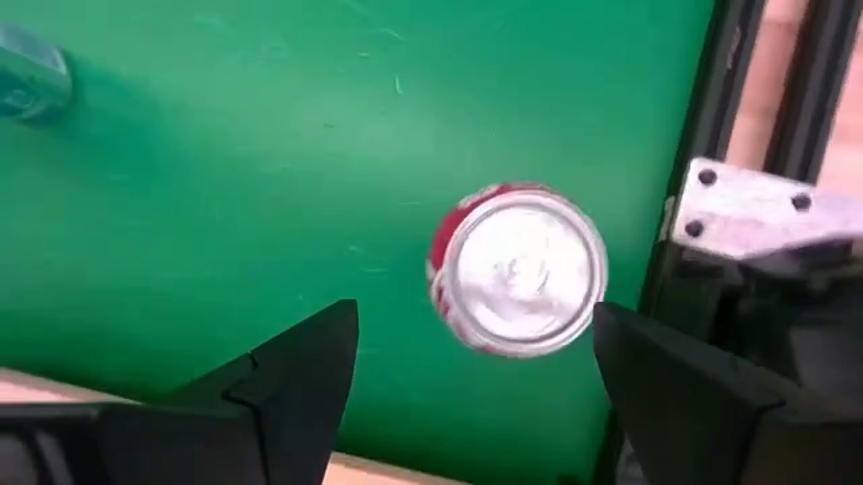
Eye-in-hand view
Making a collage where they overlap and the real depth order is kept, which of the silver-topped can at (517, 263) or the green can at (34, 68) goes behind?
The green can
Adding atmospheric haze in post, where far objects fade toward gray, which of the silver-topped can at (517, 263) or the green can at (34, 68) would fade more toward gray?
The green can
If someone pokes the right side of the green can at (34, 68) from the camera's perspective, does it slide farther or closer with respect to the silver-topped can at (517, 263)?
Farther
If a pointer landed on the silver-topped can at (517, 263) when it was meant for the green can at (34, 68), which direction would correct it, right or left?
Left
